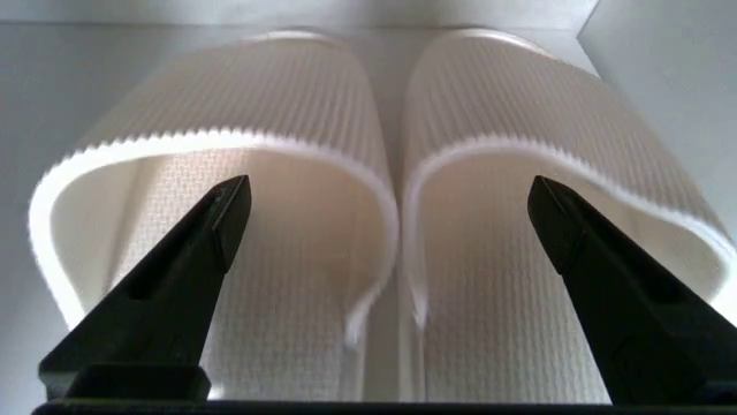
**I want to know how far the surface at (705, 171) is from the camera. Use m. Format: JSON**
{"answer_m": 0.178}

